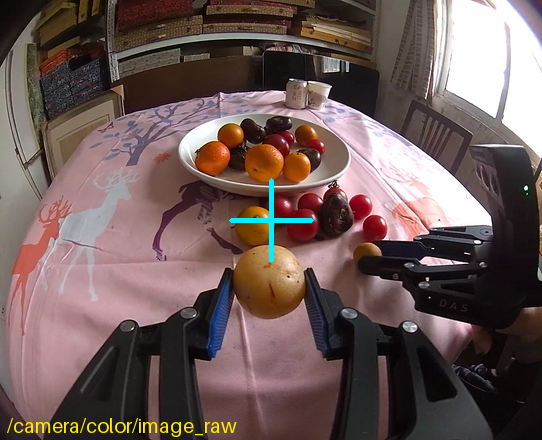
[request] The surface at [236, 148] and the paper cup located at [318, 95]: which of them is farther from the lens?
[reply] the paper cup located at [318, 95]
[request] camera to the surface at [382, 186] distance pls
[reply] 28.7 cm
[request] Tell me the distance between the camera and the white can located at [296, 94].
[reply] 51.7 cm
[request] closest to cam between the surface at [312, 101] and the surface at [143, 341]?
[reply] the surface at [143, 341]
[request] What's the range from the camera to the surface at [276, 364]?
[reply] 12.2 cm
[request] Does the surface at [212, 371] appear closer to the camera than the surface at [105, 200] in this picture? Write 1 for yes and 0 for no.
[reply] 1
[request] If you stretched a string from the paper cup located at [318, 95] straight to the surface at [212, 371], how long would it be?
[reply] 65.7 cm
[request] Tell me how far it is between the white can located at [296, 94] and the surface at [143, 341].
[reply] 63.2 cm
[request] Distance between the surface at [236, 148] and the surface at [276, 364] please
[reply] 24.8 cm
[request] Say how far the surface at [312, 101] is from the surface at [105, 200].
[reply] 58.7 cm
